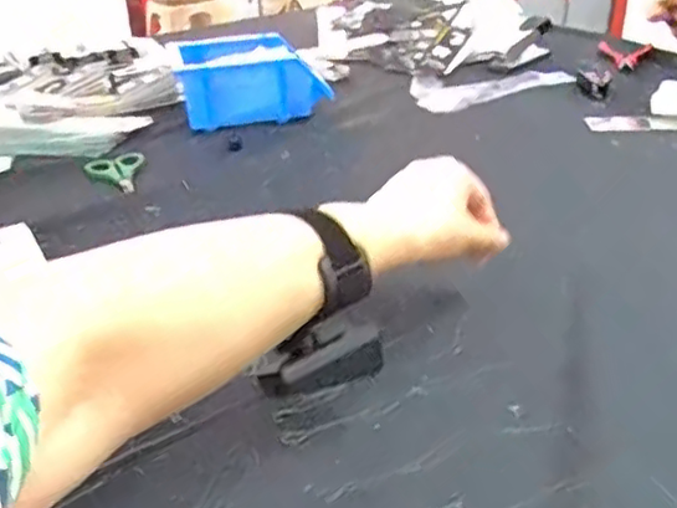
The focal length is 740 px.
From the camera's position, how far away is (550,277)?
23.22 inches

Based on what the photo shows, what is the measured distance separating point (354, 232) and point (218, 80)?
534mm

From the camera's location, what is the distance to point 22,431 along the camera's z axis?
0.785ft

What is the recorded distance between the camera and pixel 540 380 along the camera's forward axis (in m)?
0.465

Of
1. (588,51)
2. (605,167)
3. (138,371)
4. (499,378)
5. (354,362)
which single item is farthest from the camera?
(588,51)

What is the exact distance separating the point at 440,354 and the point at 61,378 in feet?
0.914

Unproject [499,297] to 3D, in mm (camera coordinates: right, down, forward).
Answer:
(122, 33, 562)

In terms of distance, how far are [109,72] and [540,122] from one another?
568 mm

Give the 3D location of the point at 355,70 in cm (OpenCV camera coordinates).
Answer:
(2.4, -26.2, 107.3)

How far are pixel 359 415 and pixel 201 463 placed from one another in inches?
3.82

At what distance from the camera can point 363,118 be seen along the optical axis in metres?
0.872

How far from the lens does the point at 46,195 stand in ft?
2.551

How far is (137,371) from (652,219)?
0.502m

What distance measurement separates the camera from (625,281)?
1.893 feet

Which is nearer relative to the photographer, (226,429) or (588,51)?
(226,429)

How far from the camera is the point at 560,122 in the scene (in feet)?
2.878

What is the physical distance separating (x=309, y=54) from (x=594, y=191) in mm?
586

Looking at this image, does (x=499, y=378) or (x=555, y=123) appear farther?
(x=555, y=123)

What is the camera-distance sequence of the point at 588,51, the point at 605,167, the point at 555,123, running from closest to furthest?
the point at 605,167, the point at 555,123, the point at 588,51

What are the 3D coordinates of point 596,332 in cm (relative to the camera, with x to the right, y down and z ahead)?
(17.9, 5.4, 51.7)

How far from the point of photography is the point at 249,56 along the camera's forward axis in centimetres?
90.7

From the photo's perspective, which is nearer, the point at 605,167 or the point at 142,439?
the point at 142,439

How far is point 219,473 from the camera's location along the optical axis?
0.397m
